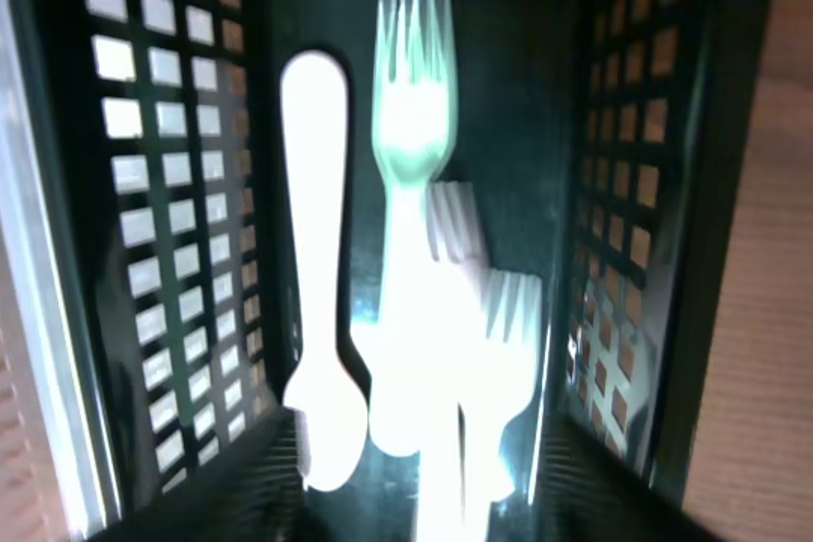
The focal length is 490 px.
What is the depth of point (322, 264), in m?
0.17
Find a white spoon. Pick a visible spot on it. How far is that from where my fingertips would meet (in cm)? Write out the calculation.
Where the fingertips would meet: at (419, 448), depth ≈ 9.5 cm
White spoon: at (322, 393), depth ≈ 18.3 cm
Ahead = object depth - fingertip depth = 18.3 - 9.5 = 8.8 cm
Right of the fingertips ≈ -3.6 cm
Down from the fingertips ≈ 1.2 cm
Total distance = √(ahead² + right² + down²) = √(8.8² + (-3.6)² + 1.2²) = 9.6 cm
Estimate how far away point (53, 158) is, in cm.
9.1
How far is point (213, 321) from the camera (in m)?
0.14
